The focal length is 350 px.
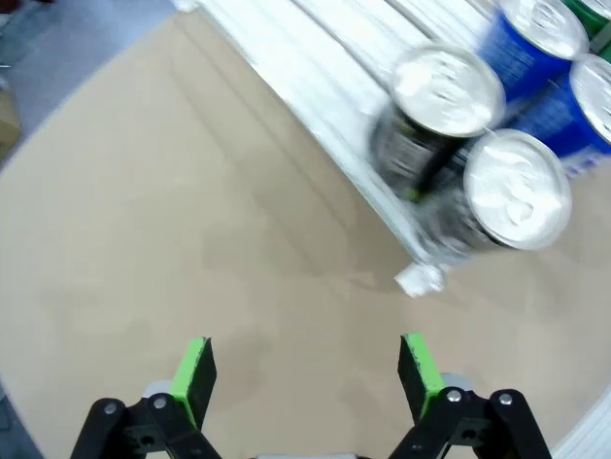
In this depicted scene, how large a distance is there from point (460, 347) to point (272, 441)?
166mm

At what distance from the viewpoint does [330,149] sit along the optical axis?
264mm

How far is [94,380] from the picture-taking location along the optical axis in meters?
0.259

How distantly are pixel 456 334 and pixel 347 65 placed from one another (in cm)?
23.5

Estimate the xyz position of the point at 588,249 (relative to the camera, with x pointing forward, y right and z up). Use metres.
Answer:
(0.242, 0.255, -0.017)

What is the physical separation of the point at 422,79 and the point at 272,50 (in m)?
0.186

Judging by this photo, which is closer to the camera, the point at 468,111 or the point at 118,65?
the point at 468,111

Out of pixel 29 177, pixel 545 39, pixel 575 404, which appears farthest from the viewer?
pixel 29 177

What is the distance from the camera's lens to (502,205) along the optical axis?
0.131m

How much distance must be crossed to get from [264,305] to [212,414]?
0.339 feet

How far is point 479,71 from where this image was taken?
14.0 centimetres

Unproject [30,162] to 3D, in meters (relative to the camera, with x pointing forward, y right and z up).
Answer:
(0.299, -0.306, 0.075)

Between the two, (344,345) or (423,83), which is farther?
(344,345)

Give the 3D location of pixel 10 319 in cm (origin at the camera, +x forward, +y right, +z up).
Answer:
(27.4, -32.3, -9.7)

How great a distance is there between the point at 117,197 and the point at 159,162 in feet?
0.169

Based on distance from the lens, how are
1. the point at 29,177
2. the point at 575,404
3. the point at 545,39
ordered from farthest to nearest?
1. the point at 29,177
2. the point at 575,404
3. the point at 545,39

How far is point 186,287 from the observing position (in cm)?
26.5

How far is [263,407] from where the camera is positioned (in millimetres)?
248

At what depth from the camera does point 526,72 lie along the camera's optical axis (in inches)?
5.56

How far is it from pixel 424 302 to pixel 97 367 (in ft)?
0.943

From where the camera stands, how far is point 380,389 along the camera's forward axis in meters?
0.244

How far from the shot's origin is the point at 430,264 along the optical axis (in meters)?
0.236

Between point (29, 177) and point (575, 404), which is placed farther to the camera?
point (29, 177)
